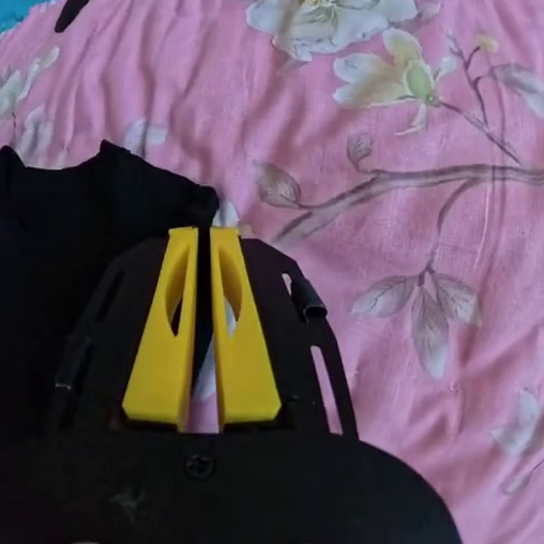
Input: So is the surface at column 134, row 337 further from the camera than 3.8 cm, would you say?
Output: yes
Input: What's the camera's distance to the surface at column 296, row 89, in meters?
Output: Around 0.14 m.
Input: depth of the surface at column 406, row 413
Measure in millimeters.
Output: The camera is 124 mm from the surface at column 406, row 413.
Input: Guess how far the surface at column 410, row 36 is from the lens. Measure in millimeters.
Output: Roughly 129 mm from the viewpoint.
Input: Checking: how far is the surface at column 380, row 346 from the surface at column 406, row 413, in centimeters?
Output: About 3 cm apart.
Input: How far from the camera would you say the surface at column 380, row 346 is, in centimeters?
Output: Looks like 13 cm.
